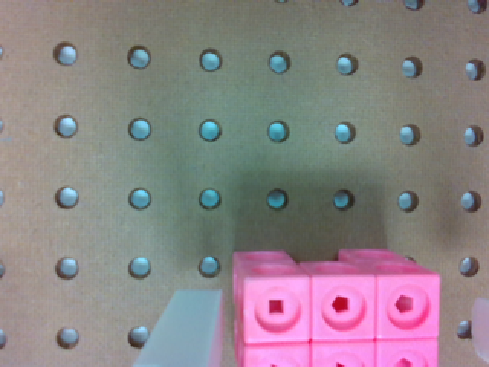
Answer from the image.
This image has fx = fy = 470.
How wide is the pink block at (x=344, y=309), for grasping purposes, in meters? -> about 0.019 meters
